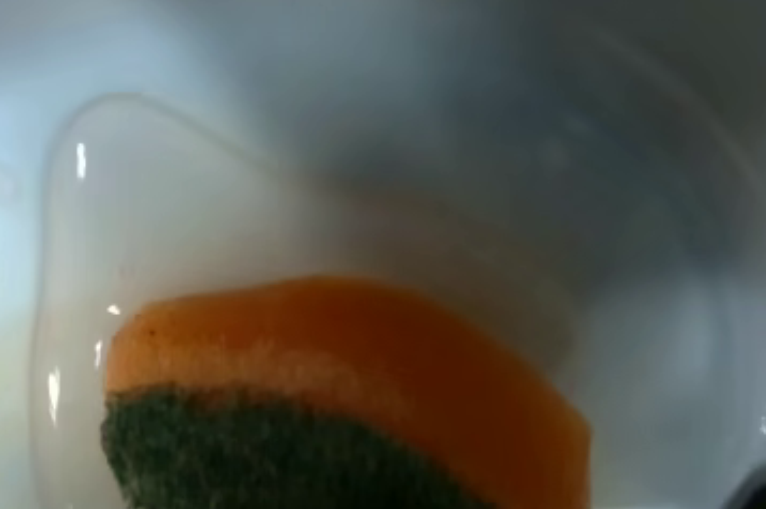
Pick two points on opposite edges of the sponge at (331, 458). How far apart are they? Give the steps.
Physical span ≈ 7.2 cm
Edges: (108, 458), (587, 458)
Apparent span = 587 − 108 = 479 px
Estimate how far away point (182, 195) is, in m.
0.09
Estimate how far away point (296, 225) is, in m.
0.09
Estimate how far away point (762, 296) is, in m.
0.11
